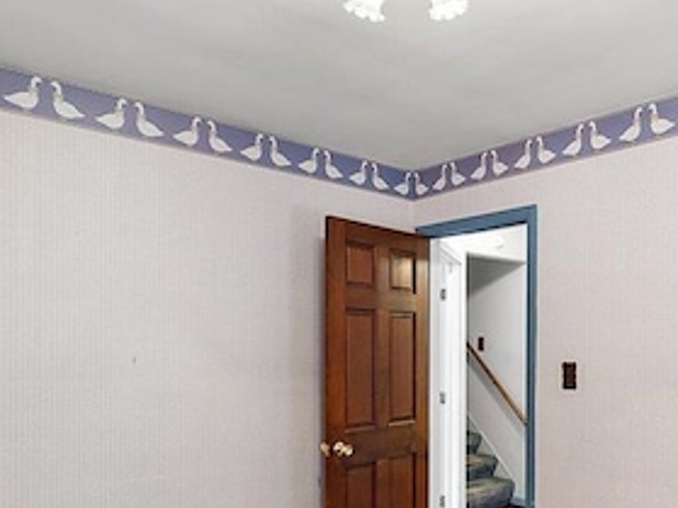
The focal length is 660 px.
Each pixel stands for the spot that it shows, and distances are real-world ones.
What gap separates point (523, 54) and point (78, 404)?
216 centimetres

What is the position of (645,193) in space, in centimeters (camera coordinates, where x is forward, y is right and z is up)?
(264, 128, 26)

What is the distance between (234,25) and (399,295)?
1.66 metres

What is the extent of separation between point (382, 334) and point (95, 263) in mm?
1324

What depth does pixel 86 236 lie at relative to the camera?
2.97 meters

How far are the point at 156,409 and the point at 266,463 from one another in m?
0.59

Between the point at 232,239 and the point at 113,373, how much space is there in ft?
2.62

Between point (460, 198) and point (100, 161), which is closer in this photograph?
point (100, 161)

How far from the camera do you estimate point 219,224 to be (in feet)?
10.8

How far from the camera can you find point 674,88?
2.53 m

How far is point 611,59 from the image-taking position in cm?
232

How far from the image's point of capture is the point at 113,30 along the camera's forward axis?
97.2 inches

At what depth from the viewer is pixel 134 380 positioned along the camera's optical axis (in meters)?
2.98

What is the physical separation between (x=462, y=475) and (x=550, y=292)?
88.9 inches

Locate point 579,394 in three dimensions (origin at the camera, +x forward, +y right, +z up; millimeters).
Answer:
(2788, 1083, -631)

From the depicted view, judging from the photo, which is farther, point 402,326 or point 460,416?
point 460,416

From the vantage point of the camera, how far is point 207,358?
3.18 metres

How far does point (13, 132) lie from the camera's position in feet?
9.44

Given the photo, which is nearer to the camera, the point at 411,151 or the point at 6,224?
the point at 6,224

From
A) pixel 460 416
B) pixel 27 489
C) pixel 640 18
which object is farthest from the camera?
pixel 460 416

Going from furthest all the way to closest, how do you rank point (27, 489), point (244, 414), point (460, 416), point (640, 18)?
point (460, 416) > point (244, 414) > point (27, 489) > point (640, 18)

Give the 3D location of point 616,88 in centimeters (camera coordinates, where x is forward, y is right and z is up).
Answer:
(258, 110, 65)

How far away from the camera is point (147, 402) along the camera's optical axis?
300 cm
